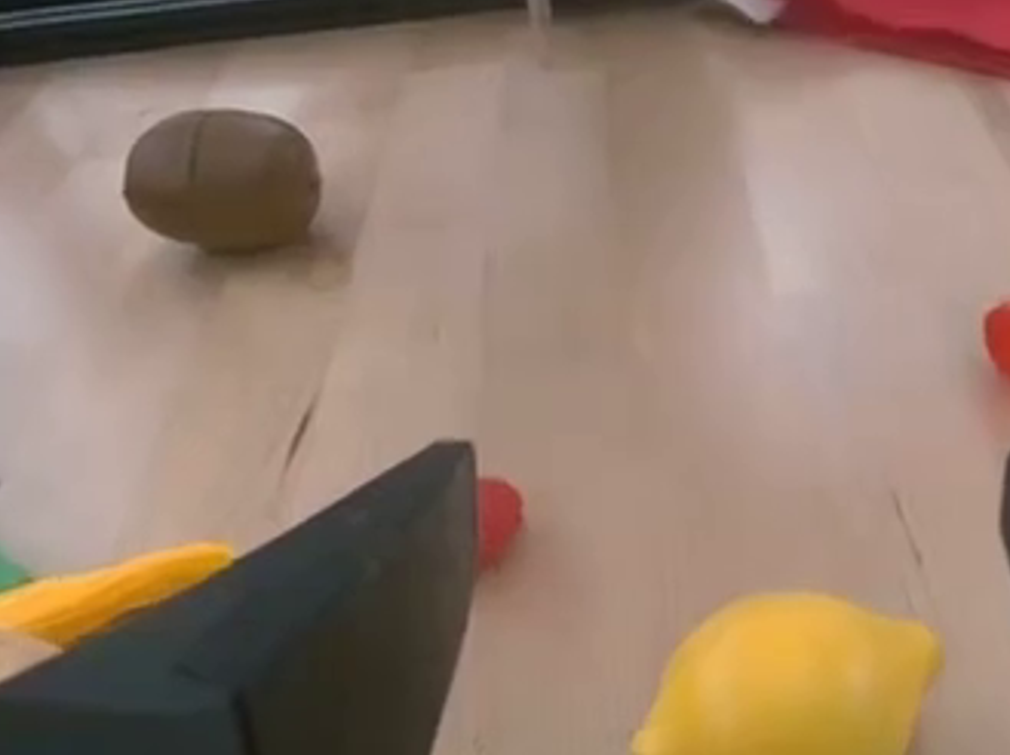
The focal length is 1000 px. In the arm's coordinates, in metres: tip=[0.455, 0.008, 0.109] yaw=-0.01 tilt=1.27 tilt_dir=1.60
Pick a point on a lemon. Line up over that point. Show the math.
Lemon: pixel (787, 713)
Spot straight below the gripper: below the picture
Offset right in the picture ≈ 0.006 m
Offset up in the picture ≈ 0.024 m
Picture right, in the arm's axes = (cos(yaw), sin(yaw)) = (cos(-0.01), sin(-0.01)) = (1.000, -0.010)
Picture up, in the arm's axes = (-sin(yaw), cos(yaw)) = (0.010, 1.000)
Move = offset right × picture right + offset up × picture up = 0.006 × (1.000, -0.010) + 0.024 × (0.010, 1.000) = (0.006, 0.024) m
New position = tip + move = (0.455, 0.008) + (0.006, 0.024) = (0.461, 0.032) m
Length of the move = √(0.006² + 0.024²) = 0.025 m
Lined up already (within 0.02 m)? 0.025 ≥ 0.02, so no
